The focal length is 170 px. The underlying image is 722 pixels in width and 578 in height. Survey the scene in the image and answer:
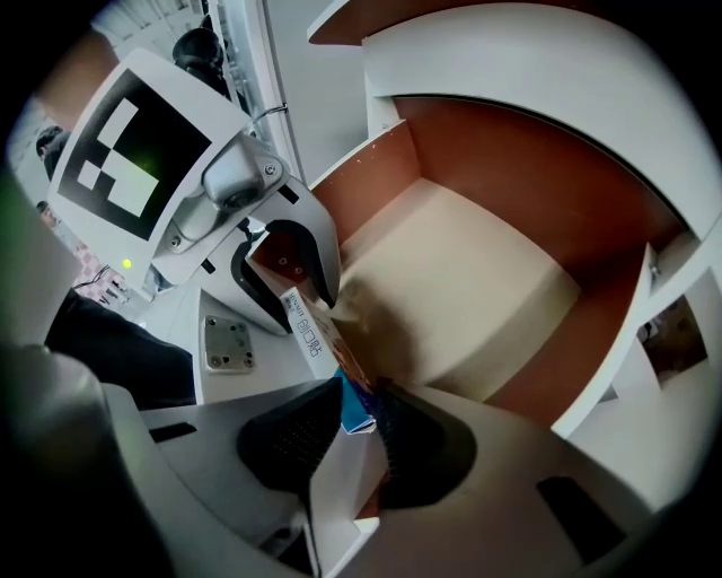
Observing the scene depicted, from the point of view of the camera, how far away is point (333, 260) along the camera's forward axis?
138mm

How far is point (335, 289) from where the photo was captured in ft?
0.492

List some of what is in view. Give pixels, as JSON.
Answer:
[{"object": "drawer", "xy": [474, 281]}, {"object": "box", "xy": [322, 343]}]

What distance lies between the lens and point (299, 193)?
106 mm

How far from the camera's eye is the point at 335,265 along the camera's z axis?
0.141 metres

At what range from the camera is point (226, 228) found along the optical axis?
0.081m

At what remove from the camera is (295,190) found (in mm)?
103

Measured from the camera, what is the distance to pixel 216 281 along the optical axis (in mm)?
92
